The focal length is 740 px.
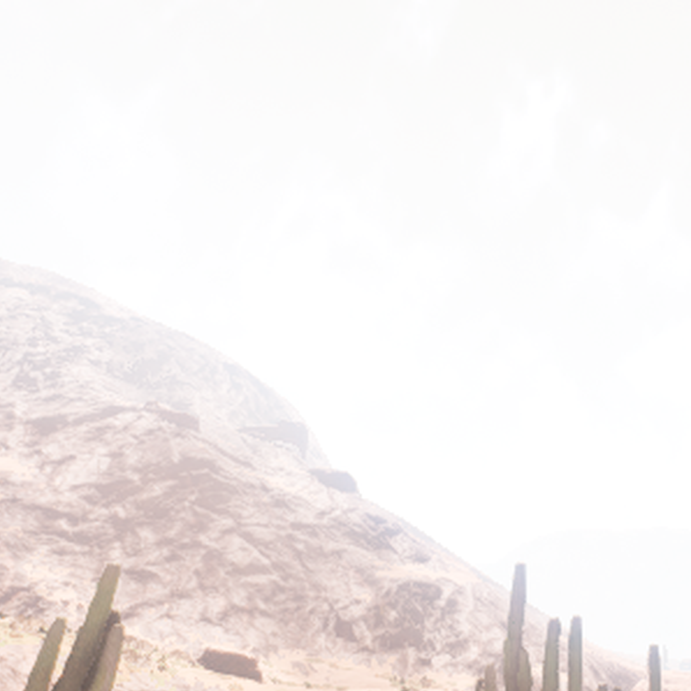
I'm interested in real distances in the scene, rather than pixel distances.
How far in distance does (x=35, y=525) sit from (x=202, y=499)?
32.8 ft

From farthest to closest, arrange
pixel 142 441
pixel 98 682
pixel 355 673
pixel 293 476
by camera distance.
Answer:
1. pixel 293 476
2. pixel 142 441
3. pixel 355 673
4. pixel 98 682

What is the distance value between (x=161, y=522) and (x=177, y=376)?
35289 millimetres

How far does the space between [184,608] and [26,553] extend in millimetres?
9277

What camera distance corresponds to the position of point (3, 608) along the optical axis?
129 ft

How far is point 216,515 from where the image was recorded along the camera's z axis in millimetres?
52407

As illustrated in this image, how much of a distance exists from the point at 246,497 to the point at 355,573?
10321 mm

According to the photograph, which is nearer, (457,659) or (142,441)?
(457,659)

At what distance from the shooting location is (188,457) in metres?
58.8

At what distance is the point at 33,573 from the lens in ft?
140

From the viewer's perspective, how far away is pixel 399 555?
57472 millimetres

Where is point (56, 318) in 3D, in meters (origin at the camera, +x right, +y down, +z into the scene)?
(-28.81, -2.27, 85.50)

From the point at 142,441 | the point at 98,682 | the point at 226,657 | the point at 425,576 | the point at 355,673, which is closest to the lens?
the point at 98,682

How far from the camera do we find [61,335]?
82.6 m

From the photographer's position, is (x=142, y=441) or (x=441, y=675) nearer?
(x=441, y=675)

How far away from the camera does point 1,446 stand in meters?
61.4

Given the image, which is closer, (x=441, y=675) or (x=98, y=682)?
(x=98, y=682)

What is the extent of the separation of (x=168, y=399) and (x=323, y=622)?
39.5 meters

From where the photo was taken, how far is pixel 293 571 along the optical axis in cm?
4910

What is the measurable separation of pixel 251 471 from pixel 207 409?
764 inches

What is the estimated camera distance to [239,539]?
166 feet

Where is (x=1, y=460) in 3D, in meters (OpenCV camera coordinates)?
(-23.37, 8.46, 58.22)

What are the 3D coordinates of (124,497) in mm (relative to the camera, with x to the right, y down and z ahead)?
(-14097, 10455, 53319)
